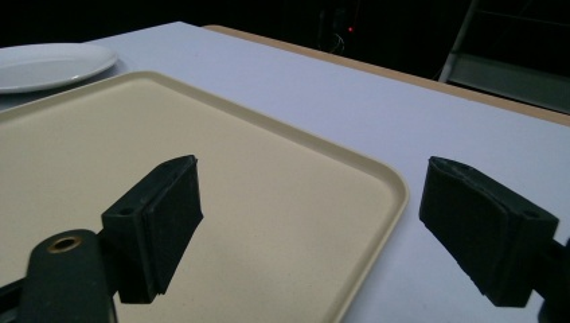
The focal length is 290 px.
Q: From the camera's point of view, which is nearer: the spot at pixel x=227, y=109 or the plate near x=46, y=63? Reply in plain English.
A: The spot at pixel x=227, y=109 sits closer.
Q: Could you estimate how far the bare table near x=403, y=135 is from the camera? Reply in plain English.
A: Depth: 31.8 cm.
Q: From where the camera stands, is the spot at pixel x=477, y=178 or the spot at pixel x=54, y=265 closer? Reply in plain English.
A: The spot at pixel x=54, y=265 is in front.
